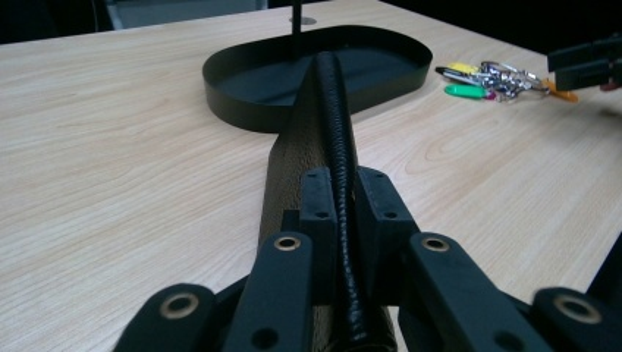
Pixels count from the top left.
Estimate the distance between the camera and the point at x=154, y=37. (in cm) Roughly is fine. -> 46 centimetres
Between the point at x=436, y=62 and the point at x=446, y=103, what's the distance (cm)? Roughly is fine. -> 13 centimetres
What's the depth of the point at x=436, y=62 in this frame (cm)? Roughly is fine. -> 46 centimetres
Ranking the point at x=185, y=279 and the point at x=556, y=228 by distance from the camera, which comes out farther? -> The point at x=556, y=228
